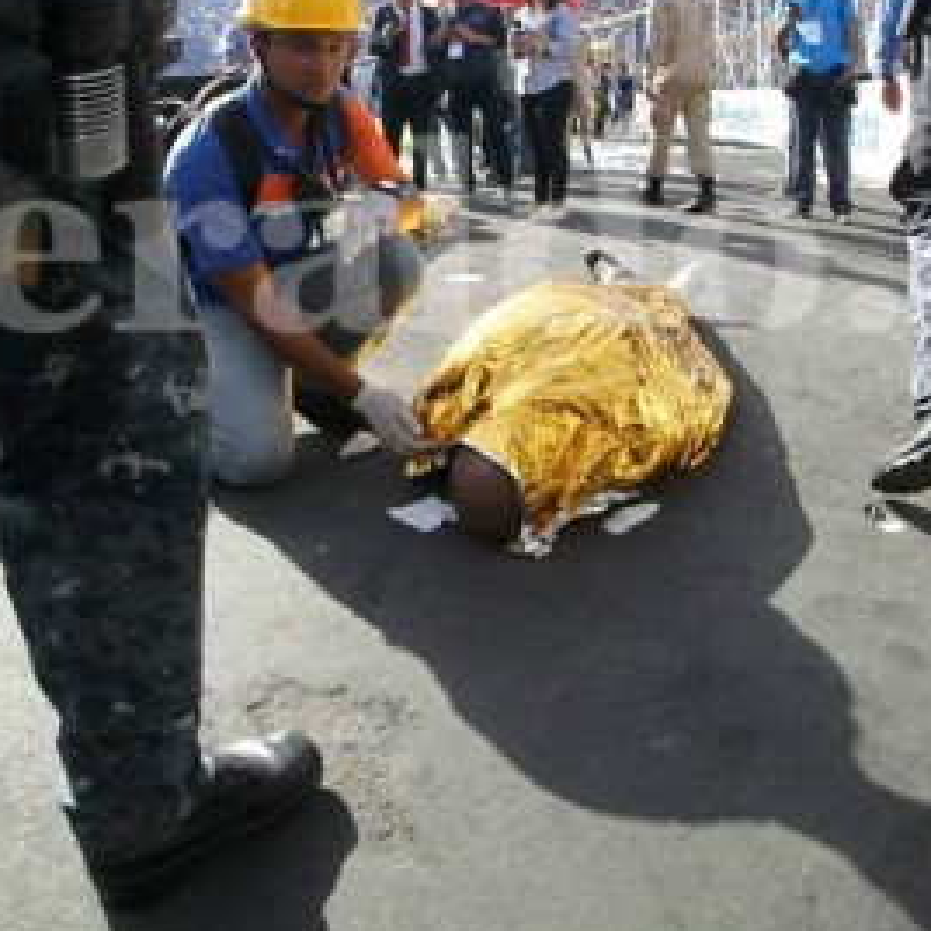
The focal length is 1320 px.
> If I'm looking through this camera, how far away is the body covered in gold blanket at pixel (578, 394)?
The depth is 95.6 inches.
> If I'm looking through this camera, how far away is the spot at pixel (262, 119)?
The depth is 110.4 inches.
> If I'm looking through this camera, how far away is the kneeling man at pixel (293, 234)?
The depth is 115.2 inches.
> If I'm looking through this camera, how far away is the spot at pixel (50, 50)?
The depth is 49.6 inches.
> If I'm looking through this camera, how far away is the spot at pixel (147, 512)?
The depth is 57.4 inches.
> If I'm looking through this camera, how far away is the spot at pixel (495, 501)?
The depth is 90.7 inches.
